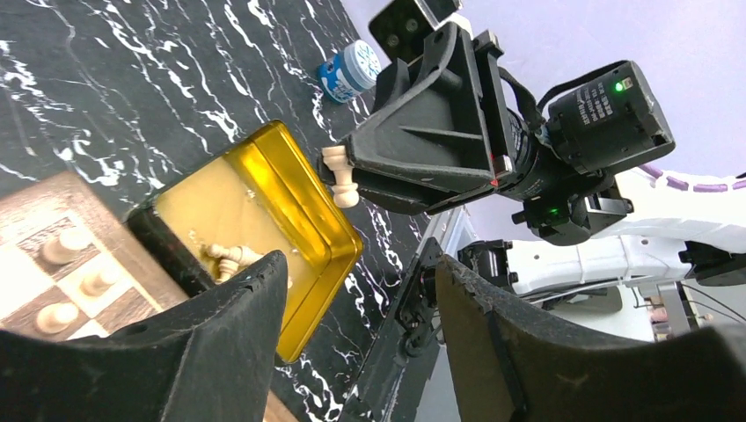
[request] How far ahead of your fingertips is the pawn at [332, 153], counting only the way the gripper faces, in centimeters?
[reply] 4.2 cm.
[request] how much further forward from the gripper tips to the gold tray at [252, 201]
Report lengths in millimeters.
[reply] 173 mm.
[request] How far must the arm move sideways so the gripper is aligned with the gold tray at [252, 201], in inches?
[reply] Left 4.4 in.
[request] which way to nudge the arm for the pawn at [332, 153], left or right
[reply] Left.
